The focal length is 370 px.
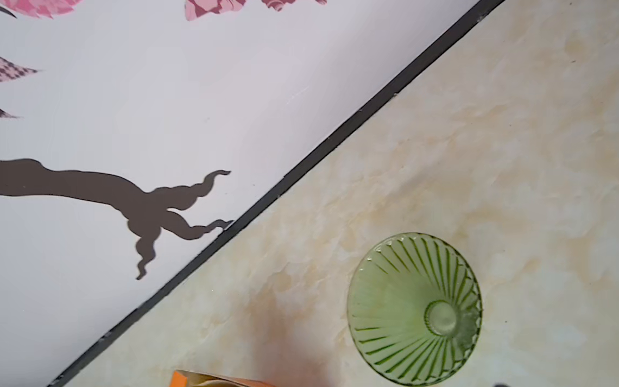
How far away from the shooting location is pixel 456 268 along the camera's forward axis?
0.251 m

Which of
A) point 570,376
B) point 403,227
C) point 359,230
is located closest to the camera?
point 570,376

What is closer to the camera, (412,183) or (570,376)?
(570,376)

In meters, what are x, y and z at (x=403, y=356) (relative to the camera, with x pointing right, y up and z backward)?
(0.065, -0.108, -0.255)

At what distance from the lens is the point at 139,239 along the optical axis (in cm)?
54.7

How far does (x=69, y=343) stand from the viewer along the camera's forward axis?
26.90 inches

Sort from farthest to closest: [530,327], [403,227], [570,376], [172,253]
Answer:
[172,253], [403,227], [530,327], [570,376]

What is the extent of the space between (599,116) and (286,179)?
13.72 inches

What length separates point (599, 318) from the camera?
0.813 ft

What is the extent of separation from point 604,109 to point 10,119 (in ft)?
1.788

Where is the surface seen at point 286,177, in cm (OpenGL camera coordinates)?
(-3.3, 2.1, -51.7)

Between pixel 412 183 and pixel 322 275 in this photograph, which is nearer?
pixel 412 183

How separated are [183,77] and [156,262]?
311mm

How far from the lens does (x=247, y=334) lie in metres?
0.440

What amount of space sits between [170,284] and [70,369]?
333mm

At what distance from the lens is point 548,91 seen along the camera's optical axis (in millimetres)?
319

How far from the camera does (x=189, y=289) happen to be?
0.542 meters

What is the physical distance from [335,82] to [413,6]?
115mm

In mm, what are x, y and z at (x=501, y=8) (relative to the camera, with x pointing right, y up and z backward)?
(194, 176, -376)

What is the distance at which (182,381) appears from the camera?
0.320 metres

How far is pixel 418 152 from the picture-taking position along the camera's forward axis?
37.9 centimetres

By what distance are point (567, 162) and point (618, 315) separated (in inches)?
4.35

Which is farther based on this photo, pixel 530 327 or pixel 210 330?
pixel 210 330
